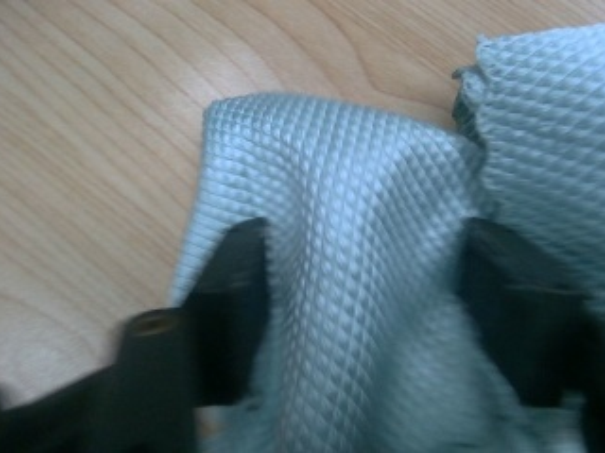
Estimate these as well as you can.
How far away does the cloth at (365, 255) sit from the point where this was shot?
8.5 cm.
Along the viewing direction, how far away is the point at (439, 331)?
8.9 cm.
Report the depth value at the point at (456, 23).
12.9 cm.
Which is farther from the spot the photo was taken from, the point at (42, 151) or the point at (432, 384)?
The point at (42, 151).
